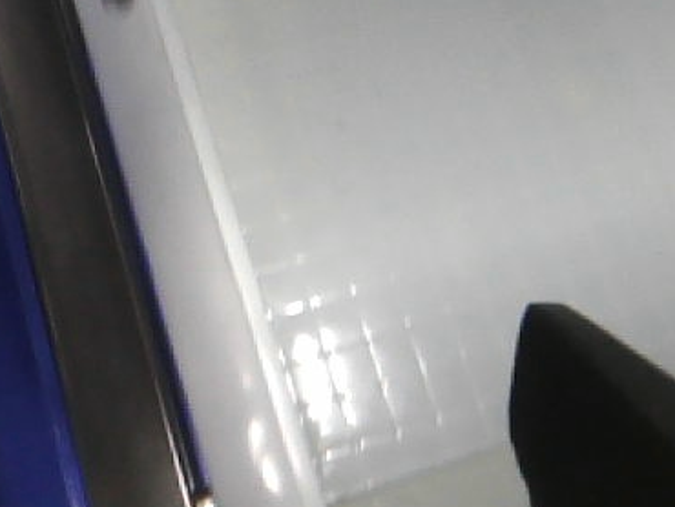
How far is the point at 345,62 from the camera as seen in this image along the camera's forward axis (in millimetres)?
395

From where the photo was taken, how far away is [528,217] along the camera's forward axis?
15.45 inches

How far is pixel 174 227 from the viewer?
0.176 metres

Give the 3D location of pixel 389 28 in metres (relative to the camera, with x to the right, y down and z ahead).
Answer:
(0.024, -0.101, 0.401)

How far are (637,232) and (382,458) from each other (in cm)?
14.3

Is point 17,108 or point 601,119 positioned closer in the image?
point 17,108

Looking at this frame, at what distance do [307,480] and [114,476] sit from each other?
0.539ft

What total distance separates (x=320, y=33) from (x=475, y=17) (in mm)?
71

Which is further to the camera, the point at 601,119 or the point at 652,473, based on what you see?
the point at 601,119

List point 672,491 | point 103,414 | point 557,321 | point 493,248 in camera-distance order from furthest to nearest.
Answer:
1. point 493,248
2. point 103,414
3. point 557,321
4. point 672,491

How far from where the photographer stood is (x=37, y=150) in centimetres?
32.5

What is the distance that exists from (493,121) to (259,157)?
0.339 ft

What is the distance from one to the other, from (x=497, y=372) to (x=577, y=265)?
5.7cm

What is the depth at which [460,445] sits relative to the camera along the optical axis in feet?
1.220

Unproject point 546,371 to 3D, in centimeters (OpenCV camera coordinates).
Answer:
(2.5, 1.4, 11.8)

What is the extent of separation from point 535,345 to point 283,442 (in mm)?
68

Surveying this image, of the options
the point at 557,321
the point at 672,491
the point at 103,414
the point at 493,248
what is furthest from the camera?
the point at 493,248

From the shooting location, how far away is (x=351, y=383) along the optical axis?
369 mm

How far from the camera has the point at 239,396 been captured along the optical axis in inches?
6.88

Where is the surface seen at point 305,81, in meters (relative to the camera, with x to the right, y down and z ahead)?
(-0.013, -0.075, 0.390)

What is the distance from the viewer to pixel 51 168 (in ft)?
1.069

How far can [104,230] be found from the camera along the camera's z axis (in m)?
0.326

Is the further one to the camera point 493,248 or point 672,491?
point 493,248
